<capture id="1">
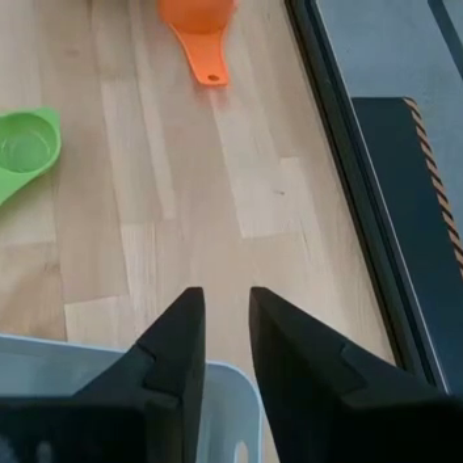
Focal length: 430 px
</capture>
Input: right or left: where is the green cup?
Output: left
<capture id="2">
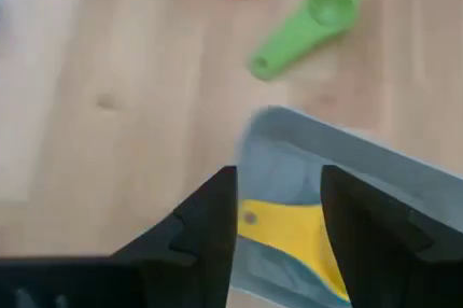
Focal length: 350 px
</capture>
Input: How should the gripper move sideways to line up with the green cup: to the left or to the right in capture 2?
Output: right
